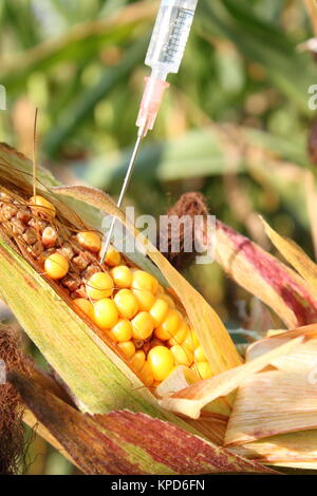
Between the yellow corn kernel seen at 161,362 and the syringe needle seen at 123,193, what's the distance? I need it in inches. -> 2.0
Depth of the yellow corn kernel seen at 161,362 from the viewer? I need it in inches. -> 13.0
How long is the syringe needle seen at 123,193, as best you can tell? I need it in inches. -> 1.6
